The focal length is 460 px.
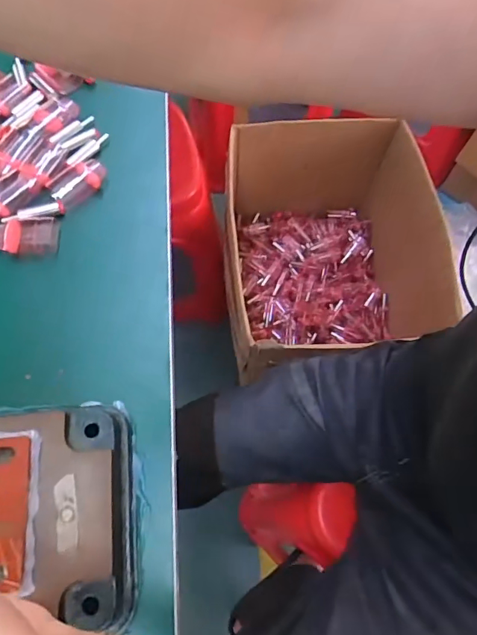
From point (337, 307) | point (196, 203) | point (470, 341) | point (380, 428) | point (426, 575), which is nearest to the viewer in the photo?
point (470, 341)

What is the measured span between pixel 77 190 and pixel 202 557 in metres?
0.856

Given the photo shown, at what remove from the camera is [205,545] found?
1032 millimetres

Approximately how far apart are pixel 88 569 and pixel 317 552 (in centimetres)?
41.0

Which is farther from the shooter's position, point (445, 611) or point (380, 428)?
point (380, 428)

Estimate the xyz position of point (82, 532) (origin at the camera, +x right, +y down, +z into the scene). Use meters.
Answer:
(-0.110, 0.151, 0.319)

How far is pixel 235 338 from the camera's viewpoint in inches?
32.66

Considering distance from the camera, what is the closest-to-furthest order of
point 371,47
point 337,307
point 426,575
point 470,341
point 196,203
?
point 371,47 < point 470,341 < point 426,575 < point 196,203 < point 337,307

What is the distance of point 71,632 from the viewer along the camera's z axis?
0.239 m

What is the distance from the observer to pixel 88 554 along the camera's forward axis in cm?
31.6

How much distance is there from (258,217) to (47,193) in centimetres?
81.3

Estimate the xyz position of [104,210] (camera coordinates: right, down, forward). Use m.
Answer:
(-0.149, -0.119, 0.504)

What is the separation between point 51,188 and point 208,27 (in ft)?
1.198

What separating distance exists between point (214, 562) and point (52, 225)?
2.820ft

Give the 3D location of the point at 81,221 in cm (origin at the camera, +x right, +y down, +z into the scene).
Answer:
(-17.4, -10.7, 50.1)

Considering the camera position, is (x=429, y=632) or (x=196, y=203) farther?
(x=196, y=203)

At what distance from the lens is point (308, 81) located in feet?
0.590

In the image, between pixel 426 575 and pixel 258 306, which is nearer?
pixel 426 575

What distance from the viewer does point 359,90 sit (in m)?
0.185

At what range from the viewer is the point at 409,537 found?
48.0 centimetres

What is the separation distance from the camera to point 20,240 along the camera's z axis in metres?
0.436

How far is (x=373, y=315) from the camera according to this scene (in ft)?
3.646

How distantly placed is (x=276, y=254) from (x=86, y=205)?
2.370 ft
